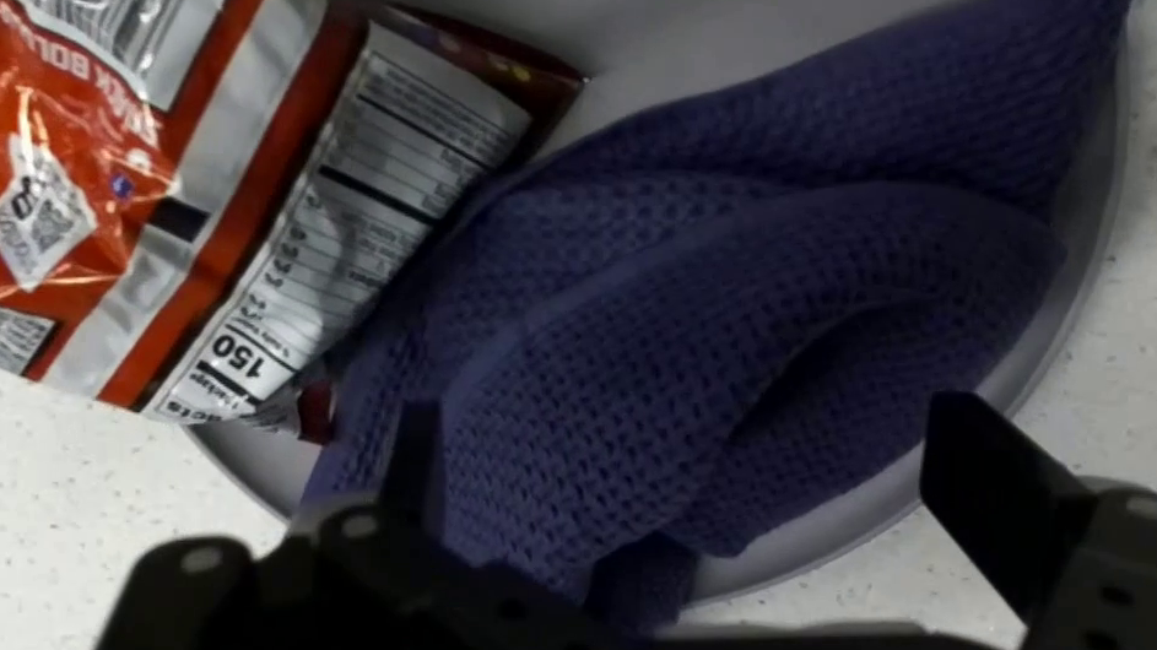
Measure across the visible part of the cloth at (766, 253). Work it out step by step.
Actual span ~ 10.1 cm
Edge pixels: (663, 106), (907, 453)
Span in the image = sqrt((907 - 663)**2 + (453 - 106)**2) = 424 px
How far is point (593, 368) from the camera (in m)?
0.186
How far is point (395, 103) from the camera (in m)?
0.193
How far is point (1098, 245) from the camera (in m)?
0.236
